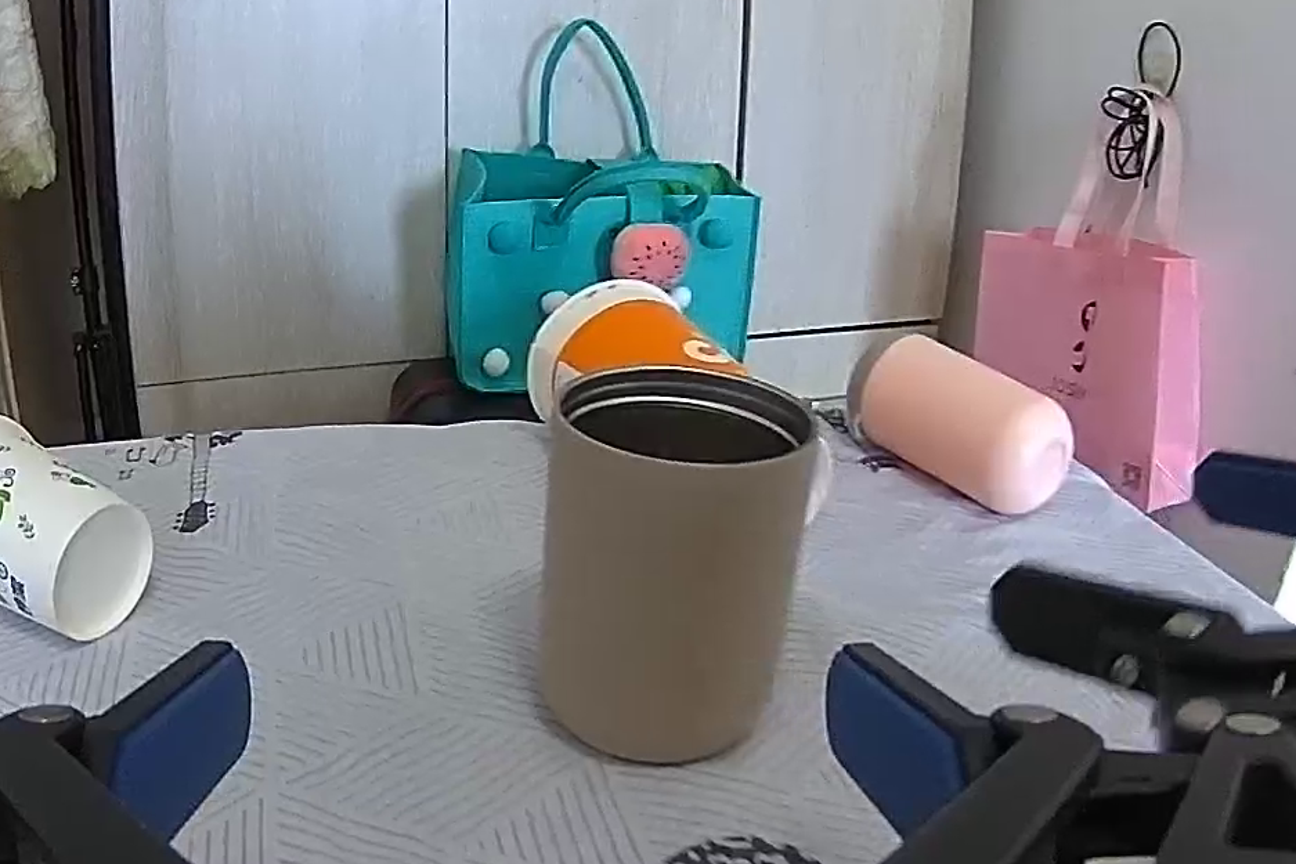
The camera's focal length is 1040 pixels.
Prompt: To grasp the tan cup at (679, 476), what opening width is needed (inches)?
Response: I'd put it at 2.8 inches.

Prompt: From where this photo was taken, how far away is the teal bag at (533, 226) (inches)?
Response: Close to 36.2 inches.

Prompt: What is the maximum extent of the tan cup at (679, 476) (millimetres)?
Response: Estimated 118 millimetres.

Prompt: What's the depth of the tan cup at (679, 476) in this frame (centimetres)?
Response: Depth: 25.9 centimetres.

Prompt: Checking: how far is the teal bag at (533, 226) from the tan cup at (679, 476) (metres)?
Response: Around 0.687 metres, point to point.

